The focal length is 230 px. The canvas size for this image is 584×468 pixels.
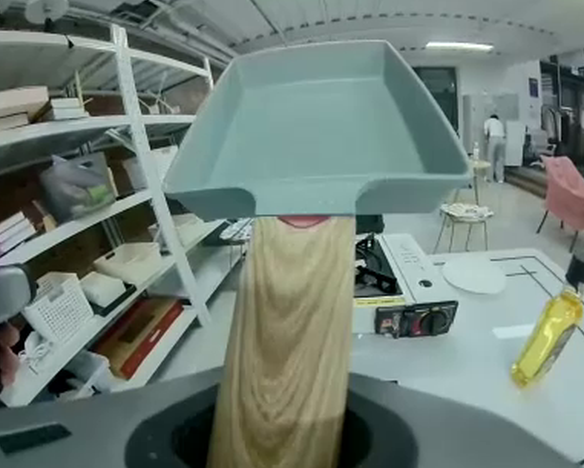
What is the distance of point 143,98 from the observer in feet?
5.827

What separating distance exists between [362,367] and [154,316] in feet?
4.732

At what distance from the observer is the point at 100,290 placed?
85.4cm

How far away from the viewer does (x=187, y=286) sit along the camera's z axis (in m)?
1.445

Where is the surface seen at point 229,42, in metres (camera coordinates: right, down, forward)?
(-0.985, -3.195, 3.170)

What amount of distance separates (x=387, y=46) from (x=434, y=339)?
16.63 inches

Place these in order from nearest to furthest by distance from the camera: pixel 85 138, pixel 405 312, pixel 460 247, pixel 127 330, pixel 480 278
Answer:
pixel 405 312 < pixel 480 278 < pixel 85 138 < pixel 127 330 < pixel 460 247

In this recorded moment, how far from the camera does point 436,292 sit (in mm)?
345

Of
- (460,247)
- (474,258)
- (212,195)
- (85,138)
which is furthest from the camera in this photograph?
(460,247)

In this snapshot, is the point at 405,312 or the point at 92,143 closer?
the point at 405,312

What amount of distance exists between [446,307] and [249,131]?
14.72 inches

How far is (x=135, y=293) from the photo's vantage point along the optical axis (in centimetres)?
99.4

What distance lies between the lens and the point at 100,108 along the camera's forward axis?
55.16 inches

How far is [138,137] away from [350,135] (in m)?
1.365

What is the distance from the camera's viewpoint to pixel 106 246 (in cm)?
145.9

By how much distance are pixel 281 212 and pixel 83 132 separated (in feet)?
4.363

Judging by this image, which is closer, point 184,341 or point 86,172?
point 86,172

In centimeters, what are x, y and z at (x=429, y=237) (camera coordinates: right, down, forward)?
(152.3, 1.9, 237.1)

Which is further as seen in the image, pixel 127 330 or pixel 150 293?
pixel 150 293

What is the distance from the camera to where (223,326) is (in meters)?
1.574

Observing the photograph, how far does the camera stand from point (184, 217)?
1.608 metres

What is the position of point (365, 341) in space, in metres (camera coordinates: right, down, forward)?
(0.128, 0.183, 0.366)

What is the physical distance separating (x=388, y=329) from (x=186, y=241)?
140.6cm
